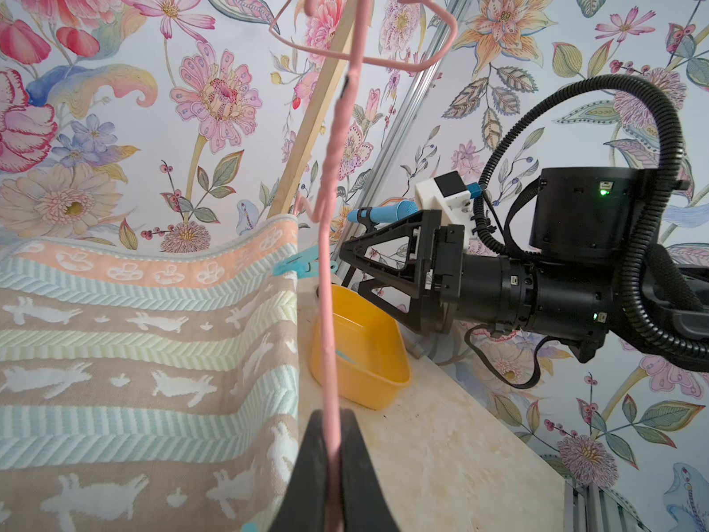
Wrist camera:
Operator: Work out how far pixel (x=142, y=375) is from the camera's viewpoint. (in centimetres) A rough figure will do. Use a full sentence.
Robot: Pixel (x=142, y=375) sits 21 centimetres from the camera.
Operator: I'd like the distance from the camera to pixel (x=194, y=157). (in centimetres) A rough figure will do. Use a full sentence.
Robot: Pixel (x=194, y=157) has a depth from the camera of 50 centimetres.
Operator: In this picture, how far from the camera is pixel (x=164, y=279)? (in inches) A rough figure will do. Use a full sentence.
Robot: Pixel (x=164, y=279) lies at roughly 11 inches from the camera.
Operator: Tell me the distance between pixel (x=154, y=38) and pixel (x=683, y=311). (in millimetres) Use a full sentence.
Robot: As the crow flies, pixel (x=154, y=38) to pixel (x=683, y=311) is 603 millimetres.
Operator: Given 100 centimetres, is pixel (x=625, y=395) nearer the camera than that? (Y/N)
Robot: Y
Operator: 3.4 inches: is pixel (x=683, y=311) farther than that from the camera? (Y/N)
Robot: Y
